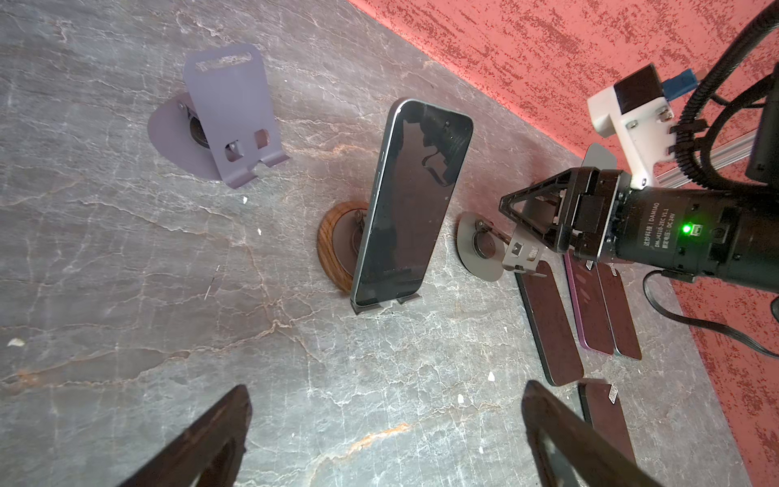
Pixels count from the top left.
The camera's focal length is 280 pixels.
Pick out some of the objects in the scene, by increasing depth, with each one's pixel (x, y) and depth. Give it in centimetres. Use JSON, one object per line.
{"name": "black smartphone", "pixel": [425, 146], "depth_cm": 18.0}
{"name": "purple phone stand", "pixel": [225, 126], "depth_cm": 19.8}
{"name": "wooden base phone stand", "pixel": [340, 231], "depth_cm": 25.5}
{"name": "black smartphone", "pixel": [560, 358], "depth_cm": 34.2}
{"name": "black smartphone", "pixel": [602, 409], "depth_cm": 34.5}
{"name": "silver phone stand", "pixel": [485, 251], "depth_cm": 35.1}
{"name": "black smartphone", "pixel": [594, 332], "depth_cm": 40.0}
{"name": "black smartphone", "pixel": [625, 340], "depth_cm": 43.2}

